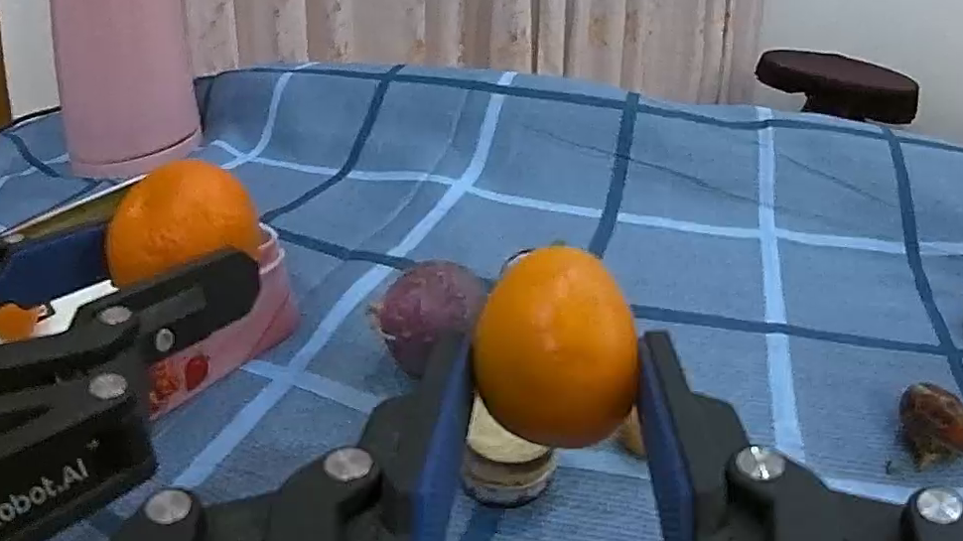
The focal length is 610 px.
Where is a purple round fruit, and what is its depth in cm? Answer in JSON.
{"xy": [424, 313], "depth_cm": 23.0}
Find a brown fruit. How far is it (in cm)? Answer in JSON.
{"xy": [937, 424], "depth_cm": 18.9}
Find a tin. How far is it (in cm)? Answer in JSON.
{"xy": [240, 342], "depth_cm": 24.2}
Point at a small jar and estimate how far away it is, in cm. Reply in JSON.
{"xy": [505, 467], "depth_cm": 18.1}
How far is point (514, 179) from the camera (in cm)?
43.4
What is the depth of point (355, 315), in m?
0.282
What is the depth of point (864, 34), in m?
2.249
